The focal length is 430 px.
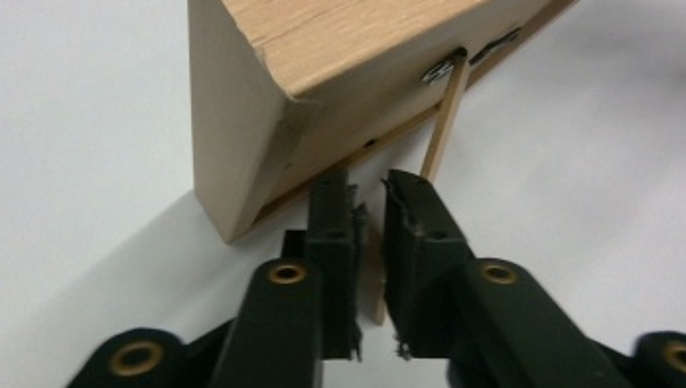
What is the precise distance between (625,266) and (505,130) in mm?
76

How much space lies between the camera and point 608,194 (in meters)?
0.190

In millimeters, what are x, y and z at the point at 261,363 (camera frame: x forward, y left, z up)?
(52, 10, -21)

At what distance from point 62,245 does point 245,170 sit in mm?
119

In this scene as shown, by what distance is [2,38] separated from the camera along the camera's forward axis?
21.8cm

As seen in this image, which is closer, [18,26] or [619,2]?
[18,26]

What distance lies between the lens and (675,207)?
0.189 metres

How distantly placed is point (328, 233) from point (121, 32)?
21.0cm

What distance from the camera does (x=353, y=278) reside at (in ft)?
0.276

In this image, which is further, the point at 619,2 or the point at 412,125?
the point at 619,2

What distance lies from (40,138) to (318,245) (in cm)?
17.1

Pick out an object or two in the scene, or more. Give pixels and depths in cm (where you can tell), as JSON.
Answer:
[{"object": "block", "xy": [353, 16], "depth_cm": 6.1}, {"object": "thin wooden stick", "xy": [442, 125]}]

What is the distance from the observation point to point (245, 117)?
0.236 ft

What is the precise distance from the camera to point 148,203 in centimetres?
17.0

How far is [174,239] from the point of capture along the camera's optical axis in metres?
0.163

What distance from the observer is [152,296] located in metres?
0.150

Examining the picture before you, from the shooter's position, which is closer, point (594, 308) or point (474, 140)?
point (594, 308)

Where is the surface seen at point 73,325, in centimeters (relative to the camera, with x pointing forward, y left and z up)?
(14.2, 9.2, -4.5)
